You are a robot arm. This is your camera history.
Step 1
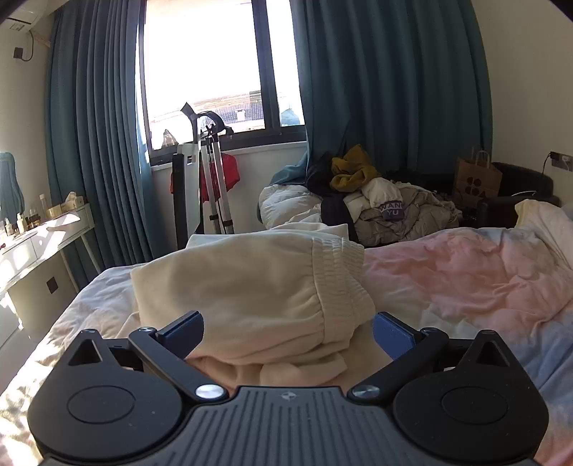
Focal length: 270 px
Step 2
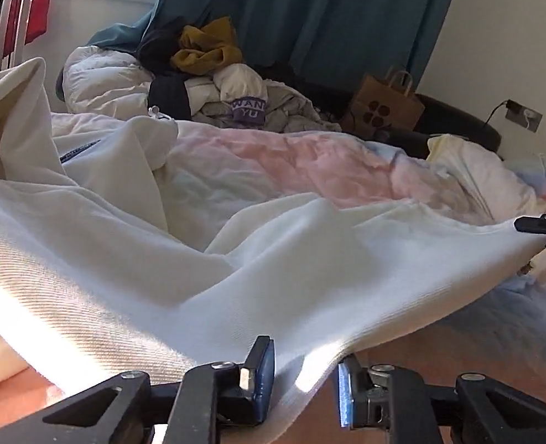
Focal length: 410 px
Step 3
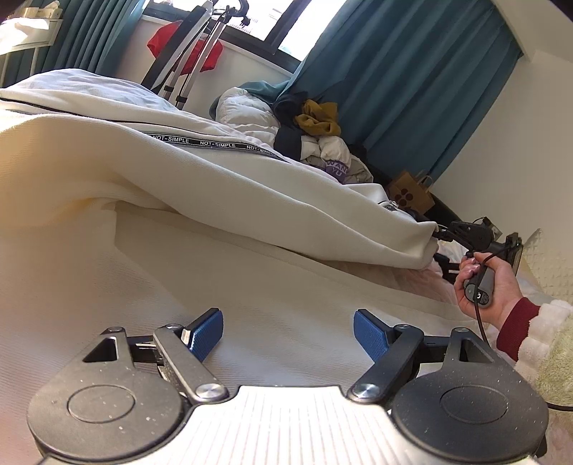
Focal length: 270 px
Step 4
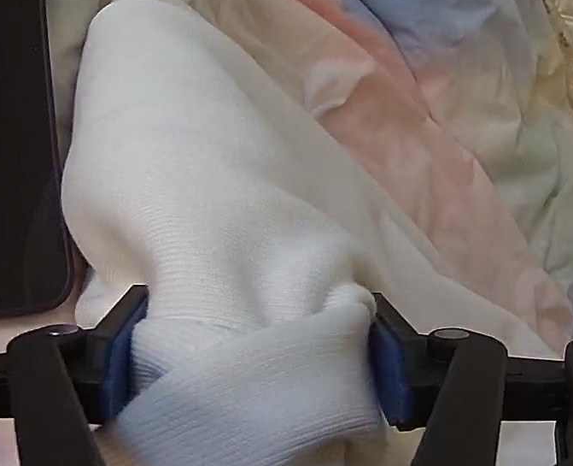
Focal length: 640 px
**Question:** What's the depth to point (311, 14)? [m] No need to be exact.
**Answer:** 0.4

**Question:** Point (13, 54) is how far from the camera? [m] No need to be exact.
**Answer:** 0.2

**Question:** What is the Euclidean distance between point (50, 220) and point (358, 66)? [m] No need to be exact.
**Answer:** 0.3

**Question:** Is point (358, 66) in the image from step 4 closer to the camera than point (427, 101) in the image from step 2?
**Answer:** yes

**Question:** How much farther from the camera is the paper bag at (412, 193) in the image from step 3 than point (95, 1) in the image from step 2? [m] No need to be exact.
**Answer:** 0.3

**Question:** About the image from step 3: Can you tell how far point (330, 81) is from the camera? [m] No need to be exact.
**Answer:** 1.2

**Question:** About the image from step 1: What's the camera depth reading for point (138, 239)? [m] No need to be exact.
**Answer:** 1.5

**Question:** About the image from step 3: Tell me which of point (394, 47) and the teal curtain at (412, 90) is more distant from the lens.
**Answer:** teal curtain at (412, 90)

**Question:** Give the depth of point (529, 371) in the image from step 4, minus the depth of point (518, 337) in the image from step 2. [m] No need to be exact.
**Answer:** -0.3

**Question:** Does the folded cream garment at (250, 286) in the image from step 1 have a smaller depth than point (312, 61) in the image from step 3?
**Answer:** yes

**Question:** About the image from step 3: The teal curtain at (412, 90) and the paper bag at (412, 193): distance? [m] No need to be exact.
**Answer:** 0.7

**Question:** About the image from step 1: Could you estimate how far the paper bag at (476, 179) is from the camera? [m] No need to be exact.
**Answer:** 1.2

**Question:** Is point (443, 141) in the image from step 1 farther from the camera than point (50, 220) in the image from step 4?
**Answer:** yes

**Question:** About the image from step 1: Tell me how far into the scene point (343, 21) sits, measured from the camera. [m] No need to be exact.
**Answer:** 1.1

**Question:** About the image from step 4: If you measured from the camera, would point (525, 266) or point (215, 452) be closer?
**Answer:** point (215, 452)

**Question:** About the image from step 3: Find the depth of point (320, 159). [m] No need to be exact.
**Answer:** 1.1

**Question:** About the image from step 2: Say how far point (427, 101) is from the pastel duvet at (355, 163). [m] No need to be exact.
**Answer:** 1.3

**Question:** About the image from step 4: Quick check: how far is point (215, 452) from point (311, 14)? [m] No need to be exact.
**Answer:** 0.3

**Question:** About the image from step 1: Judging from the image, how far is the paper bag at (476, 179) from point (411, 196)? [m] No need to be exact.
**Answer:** 0.7

